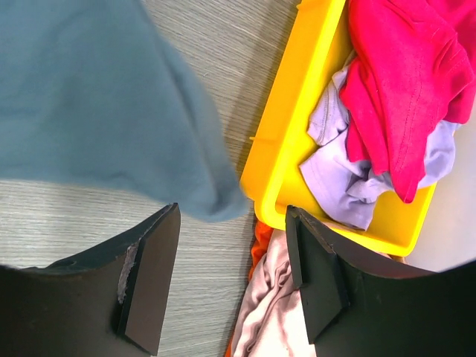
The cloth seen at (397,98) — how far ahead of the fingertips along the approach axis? 149 millimeters.
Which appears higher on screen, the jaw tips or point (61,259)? The jaw tips.
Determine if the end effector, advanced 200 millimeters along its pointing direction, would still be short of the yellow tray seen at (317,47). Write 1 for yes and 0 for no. 0
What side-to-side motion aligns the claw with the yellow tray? Right by 60 millimeters.
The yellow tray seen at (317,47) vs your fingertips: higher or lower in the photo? Higher.
